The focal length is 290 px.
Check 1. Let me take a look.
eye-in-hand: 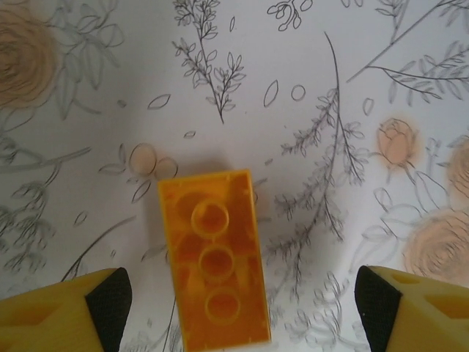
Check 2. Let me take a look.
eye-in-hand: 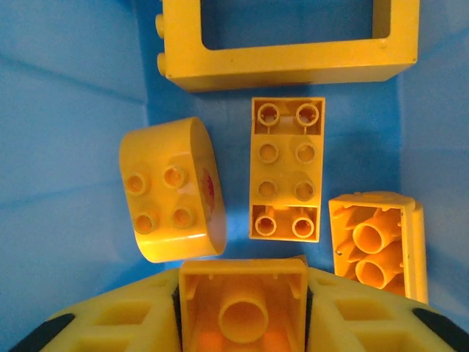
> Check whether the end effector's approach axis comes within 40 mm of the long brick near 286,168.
Yes
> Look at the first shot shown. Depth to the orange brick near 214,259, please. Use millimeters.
Approx. 102 mm
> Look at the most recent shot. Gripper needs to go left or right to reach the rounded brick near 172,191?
Left
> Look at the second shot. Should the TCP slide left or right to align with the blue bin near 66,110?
Left
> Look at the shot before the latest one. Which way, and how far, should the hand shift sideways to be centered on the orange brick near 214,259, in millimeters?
10 mm to the left
